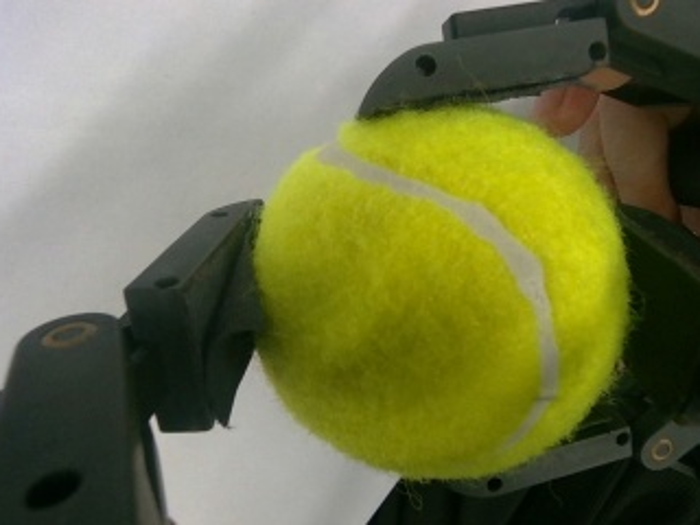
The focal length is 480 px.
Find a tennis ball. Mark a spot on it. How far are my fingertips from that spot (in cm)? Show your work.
Where the fingertips would meet: at (425, 242), depth: about 10.8 cm
Tennis ball: at (440, 265), depth: about 7.3 cm
Ahead = object depth - fingertip depth = 7.3 - 10.8 = -3.5 cm
Right of the fingertips: about 0.1 cm
Down from the fingertips: about 0.5 cm
Distance = sqrt(ahead^2 + right^2 + down^2) = sqrt((-3.5)^2 + 0.1^2 + 0.5^2) = 3.5 cm
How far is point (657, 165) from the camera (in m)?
0.138
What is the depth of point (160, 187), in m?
0.156
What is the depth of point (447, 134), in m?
0.079
